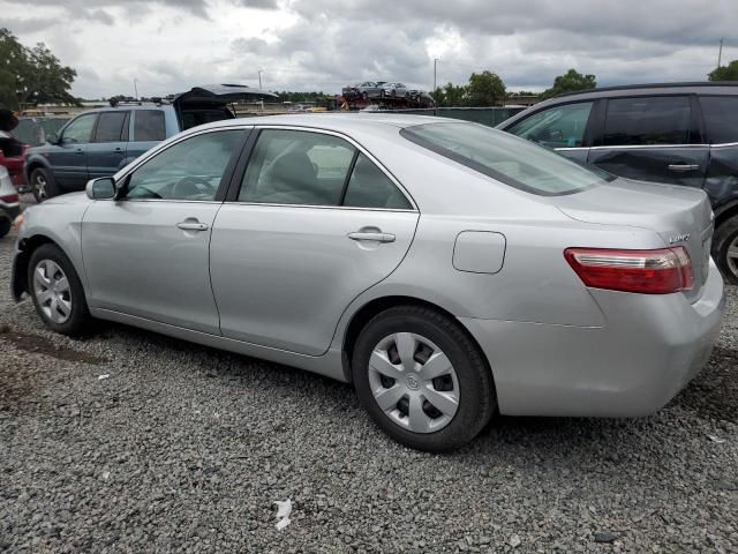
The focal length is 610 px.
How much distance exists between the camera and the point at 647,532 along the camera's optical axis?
2.32 m

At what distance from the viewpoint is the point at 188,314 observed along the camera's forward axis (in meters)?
3.63

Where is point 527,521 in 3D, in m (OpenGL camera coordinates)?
(0.62, -0.96, -2.42)

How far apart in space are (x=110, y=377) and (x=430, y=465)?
214 centimetres

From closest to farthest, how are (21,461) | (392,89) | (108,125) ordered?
(21,461) → (108,125) → (392,89)

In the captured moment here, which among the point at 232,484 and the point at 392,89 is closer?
the point at 232,484

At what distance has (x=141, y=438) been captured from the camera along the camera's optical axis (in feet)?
10.1

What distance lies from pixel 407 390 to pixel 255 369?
4.58 ft

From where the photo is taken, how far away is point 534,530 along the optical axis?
2365 mm

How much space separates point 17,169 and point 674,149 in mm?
10308

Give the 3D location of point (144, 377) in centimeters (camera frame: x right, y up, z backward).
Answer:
(-139, -62, -380)

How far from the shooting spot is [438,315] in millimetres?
2672

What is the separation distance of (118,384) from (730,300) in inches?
179

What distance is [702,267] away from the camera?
2725 mm

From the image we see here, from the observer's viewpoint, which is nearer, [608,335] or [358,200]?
[608,335]

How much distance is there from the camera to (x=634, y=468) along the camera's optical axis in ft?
9.01

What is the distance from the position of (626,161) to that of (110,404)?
4.63 meters

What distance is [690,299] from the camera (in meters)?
2.49

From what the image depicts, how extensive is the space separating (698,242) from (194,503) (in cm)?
242

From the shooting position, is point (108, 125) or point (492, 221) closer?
point (492, 221)

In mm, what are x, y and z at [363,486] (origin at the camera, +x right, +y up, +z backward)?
(-23, -912, -2676)

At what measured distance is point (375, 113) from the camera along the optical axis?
367 centimetres

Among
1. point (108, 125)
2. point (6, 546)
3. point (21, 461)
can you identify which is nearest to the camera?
point (6, 546)
